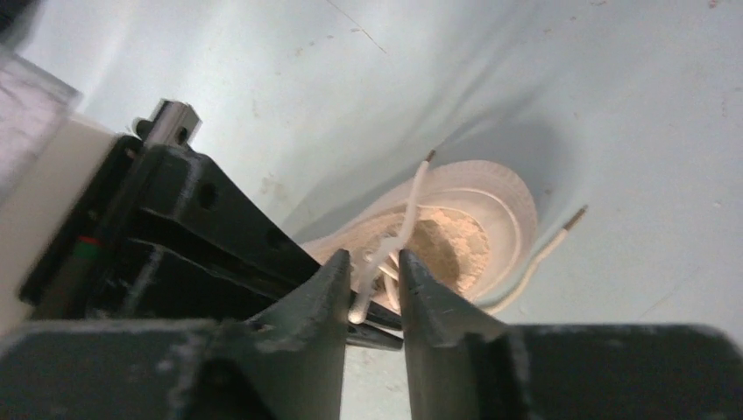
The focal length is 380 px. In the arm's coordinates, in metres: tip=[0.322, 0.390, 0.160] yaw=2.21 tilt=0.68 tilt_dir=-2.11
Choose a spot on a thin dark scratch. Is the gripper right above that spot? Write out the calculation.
Thin dark scratch: pixel (362, 28)
Where the gripper would land: (421, 198)
Offset right in the picture ≈ -0.052 m
Offset up in the picture ≈ 0.112 m
Picture right, in the arm's axes = (cos(yaw), sin(yaw)) = (cos(2.21), sin(2.21)) = (-0.597, 0.803)
Picture up, in the arm's axes = (-sin(yaw), cos(yaw)) = (-0.803, -0.597)
Move = offset right · picture right + offset up · picture up = -0.052 · (-0.597, 0.803) + 0.112 · (-0.803, -0.597) = (-0.059, -0.109) m
New position = tip + move = (0.322, 0.390) + (-0.059, -0.109) = (0.263, 0.281) m
Length of the move = √((-0.059)² + (-0.109)²) = 0.124 m
Lined up (within 0.02 m)? 0.124 ≥ 0.02, so no
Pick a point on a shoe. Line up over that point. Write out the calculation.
Shoe: pixel (473, 238)
Where the gripper would land: (421, 198)
Offset right in the picture ≈ 0.034 m
Offset up in the picture ≈ -0.024 m
Picture right, in the arm's axes = (cos(yaw), sin(yaw)) = (cos(2.21), sin(2.21)) = (-0.597, 0.803)
Picture up, in the arm's axes = (-sin(yaw), cos(yaw)) = (-0.803, -0.597)
Move = offset right · picture right + offset up · picture up = 0.034 · (-0.597, 0.803) + (-0.024) · (-0.803, -0.597) = (-0.001, 0.042) m
New position = tip + move = (0.322, 0.390) + (-0.001, 0.042) = (0.321, 0.432) m
Length of the move = √((-0.001)² + 0.042²) = 0.042 m
Already lined up (within 0.02 m)? 0.042 ≥ 0.02, so no
